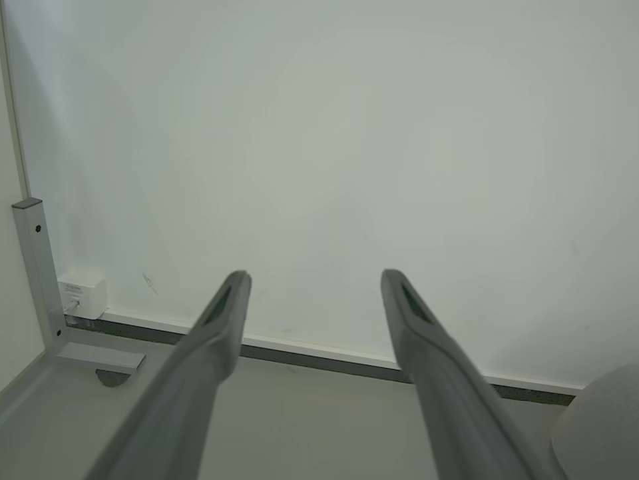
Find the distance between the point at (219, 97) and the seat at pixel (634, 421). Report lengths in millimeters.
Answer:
837 mm
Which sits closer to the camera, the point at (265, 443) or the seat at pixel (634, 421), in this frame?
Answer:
The seat at pixel (634, 421)
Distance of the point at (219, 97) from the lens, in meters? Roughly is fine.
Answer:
0.57 m
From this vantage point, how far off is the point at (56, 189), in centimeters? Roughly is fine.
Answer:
64 cm
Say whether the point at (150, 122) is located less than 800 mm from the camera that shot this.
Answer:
Yes
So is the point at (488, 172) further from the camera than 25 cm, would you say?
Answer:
Yes
